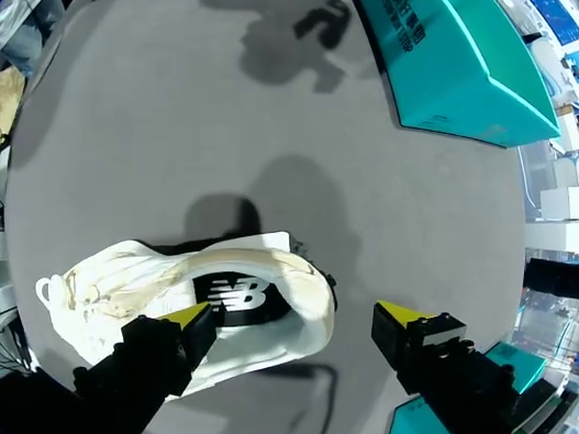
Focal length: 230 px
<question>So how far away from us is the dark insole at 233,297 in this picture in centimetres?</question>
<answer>17.2</answer>
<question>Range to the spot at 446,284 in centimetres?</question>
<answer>25.5</answer>
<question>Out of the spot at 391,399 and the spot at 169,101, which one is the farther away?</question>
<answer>spot at 391,399</answer>
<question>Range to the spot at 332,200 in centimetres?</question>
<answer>23.2</answer>
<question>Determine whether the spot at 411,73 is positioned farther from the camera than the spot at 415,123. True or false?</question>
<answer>false</answer>
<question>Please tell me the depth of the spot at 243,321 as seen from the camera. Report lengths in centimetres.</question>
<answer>17.5</answer>
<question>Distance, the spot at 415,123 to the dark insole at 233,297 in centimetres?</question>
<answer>27.0</answer>
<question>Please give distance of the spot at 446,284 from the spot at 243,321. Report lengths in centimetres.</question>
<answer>26.3</answer>
